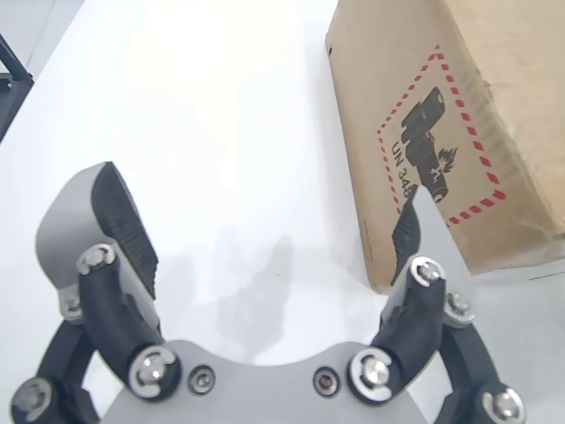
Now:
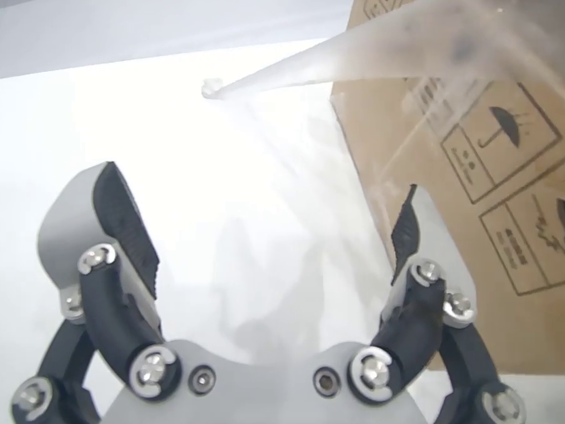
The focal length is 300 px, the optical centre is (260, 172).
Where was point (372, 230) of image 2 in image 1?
hidden
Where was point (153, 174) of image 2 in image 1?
[267, 53]
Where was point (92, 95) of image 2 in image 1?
out of view
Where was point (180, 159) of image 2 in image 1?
[287, 49]
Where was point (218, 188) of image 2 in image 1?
[311, 73]
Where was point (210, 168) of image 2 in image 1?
[307, 60]
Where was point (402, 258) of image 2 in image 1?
on the gripper
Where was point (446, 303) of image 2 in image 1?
on the gripper
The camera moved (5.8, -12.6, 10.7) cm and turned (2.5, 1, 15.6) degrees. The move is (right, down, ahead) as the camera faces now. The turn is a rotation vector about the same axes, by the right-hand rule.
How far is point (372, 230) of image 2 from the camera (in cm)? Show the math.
In image 1: hidden, so can't triangulate
Depth: about 23.1 cm
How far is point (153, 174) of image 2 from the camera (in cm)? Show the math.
In image 1: (267, 53)
Lens distortion: small
Corrected for the turn = (267, 53) rotated by (-2.5, -1, -15.6) degrees = (232, 71)
Disparity in y = 71 - 174 = -103 px
Pixels from centre = 71 - 172 = -101 px
Depth = (focal length * move down - pixels from centre * move ahead) / disparity = (300 * (-12.6) - (-101) * 10.7) / (-103) = (-3780 - (-1080.7)) / (-103) = -2699.3 / (-103) = 26.2 cm
